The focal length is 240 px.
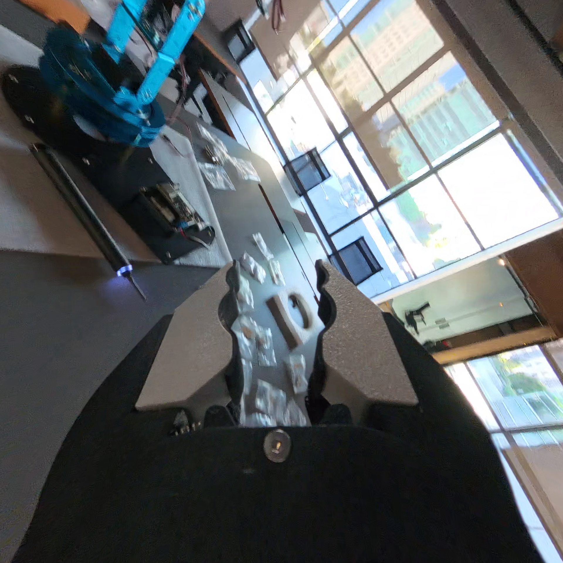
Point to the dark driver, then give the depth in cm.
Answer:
(88, 213), 25.0 cm

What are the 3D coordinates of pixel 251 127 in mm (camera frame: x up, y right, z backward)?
(1471, -284, -2250)

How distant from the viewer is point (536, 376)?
2.760 metres

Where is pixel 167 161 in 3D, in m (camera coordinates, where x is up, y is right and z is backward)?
(0.211, -0.199, -0.415)

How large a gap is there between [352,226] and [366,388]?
12.585 feet

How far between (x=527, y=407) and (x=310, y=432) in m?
4.316

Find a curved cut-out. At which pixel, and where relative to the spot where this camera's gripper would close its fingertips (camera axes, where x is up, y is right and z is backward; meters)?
(292, 320), offset (-0.092, 0.025, -0.331)

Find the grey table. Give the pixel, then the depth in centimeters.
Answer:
[60,335], 20.4 centimeters

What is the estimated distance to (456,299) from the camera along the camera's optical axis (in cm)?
269.8

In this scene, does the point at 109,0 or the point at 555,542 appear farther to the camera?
the point at 555,542

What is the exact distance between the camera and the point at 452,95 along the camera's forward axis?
2862 millimetres

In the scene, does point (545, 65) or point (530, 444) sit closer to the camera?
point (545, 65)

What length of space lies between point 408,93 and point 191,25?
3.981m

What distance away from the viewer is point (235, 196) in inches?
22.09

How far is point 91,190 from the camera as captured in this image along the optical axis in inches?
11.05

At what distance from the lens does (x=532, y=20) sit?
2234 millimetres

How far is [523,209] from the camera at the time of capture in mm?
2679

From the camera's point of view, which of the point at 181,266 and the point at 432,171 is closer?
the point at 181,266

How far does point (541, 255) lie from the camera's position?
2414 mm

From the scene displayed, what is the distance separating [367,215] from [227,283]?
3776 mm
